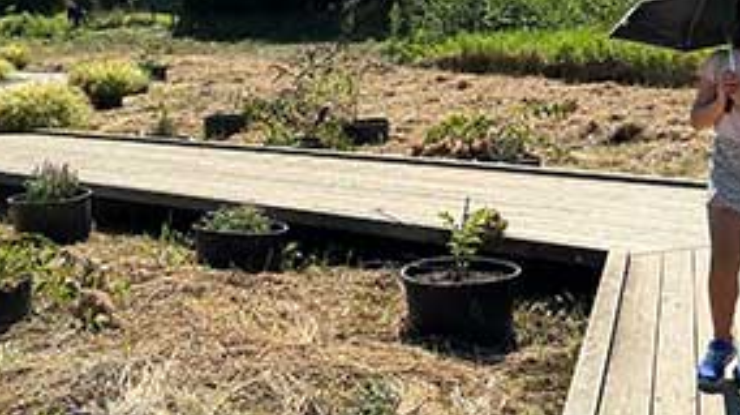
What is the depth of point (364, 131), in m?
9.07
